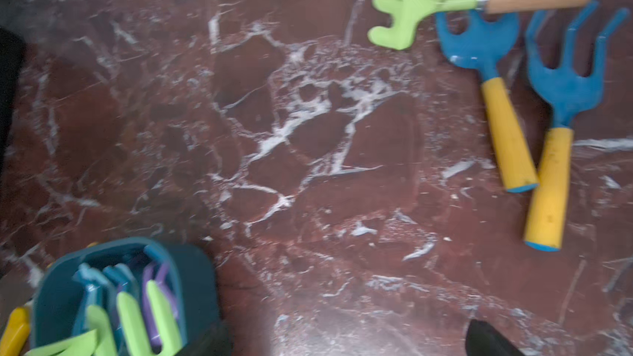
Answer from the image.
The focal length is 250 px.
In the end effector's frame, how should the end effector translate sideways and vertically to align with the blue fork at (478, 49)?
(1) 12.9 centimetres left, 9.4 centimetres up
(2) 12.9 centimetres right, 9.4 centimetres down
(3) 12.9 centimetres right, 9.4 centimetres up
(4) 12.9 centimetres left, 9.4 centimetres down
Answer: 3
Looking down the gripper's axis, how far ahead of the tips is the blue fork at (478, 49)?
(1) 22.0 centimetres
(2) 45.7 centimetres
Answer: 1
